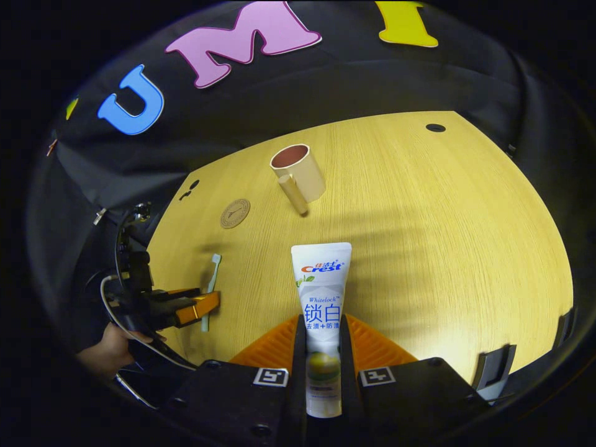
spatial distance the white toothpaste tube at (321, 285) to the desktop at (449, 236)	0.234 m
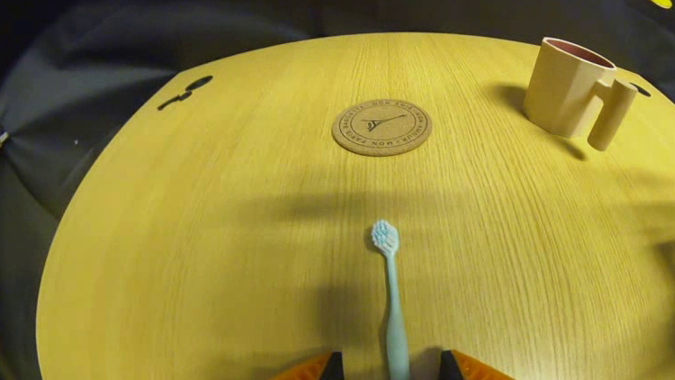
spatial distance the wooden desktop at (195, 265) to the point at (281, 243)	0.070 m
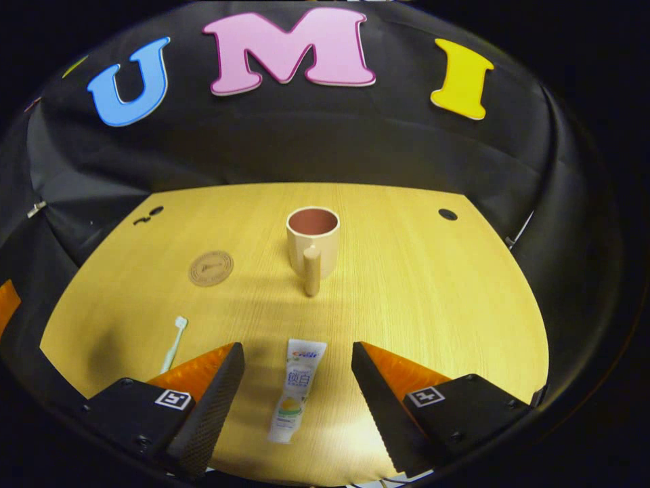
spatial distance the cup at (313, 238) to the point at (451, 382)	0.246 m
